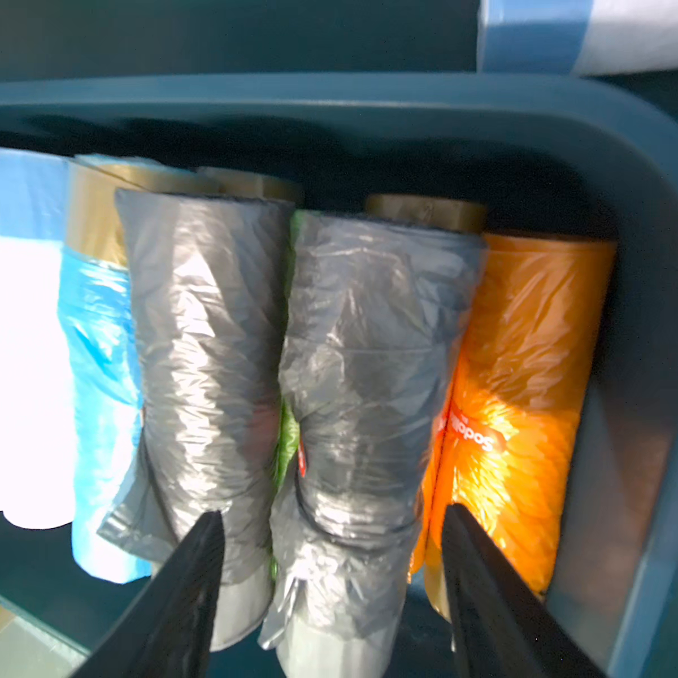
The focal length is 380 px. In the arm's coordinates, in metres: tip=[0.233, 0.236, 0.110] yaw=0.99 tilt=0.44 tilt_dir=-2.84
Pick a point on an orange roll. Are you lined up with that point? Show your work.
Orange roll: pixel (532, 351)
Spot straight below the gripper: (349, 507)
Offset right in the image ≈ 0.049 m
Offset up in the image ≈ 0.037 m
Image right, in the arm's axes = (cos(yaw), sin(yaw)) = (cos(0.99), sin(0.99)) = (0.549, 0.836)
Image up, in the arm's axes = (-sin(yaw), cos(yaw)) = (-0.836, 0.549)
Move = offset right × image right + offset up × image up = 0.049 × (0.549, 0.836) + 0.037 × (-0.836, 0.549) = (-0.004, 0.061) m
Goal = tip + move = (0.233, 0.236) + (-0.004, 0.061) = (0.229, 0.297) m
Distance to move = √((-0.004)² + 0.061²) = 0.061 m
Lined up (within 0.02 m)? 0.061 ≥ 0.02, so no
